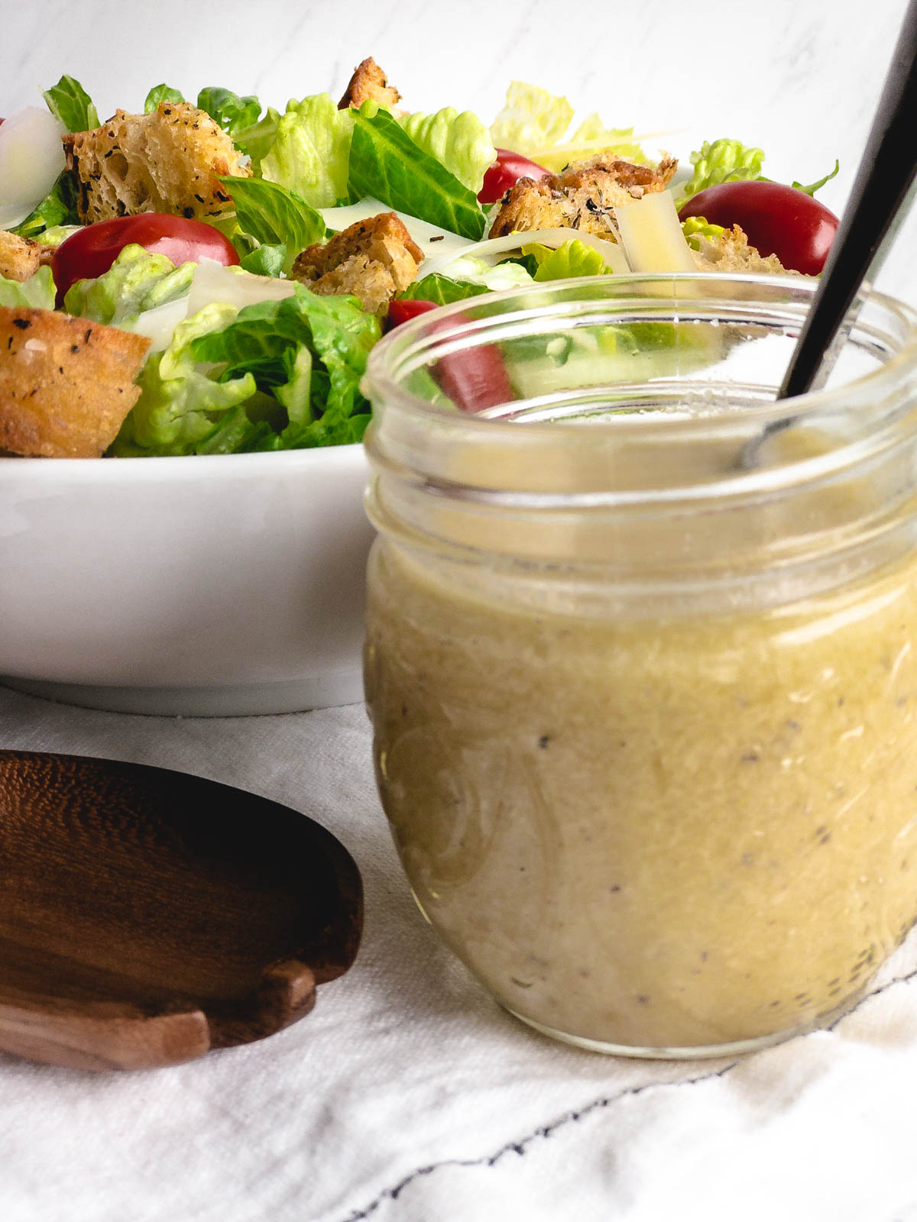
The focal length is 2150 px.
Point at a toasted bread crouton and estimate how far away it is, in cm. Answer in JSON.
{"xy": [578, 195], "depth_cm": 43.3}
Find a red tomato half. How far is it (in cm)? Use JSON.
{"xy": [140, 232], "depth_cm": 39.2}
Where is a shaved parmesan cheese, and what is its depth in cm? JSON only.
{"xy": [533, 237], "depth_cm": 39.9}
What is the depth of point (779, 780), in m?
0.270
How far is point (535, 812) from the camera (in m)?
0.275
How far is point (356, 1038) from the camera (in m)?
0.298
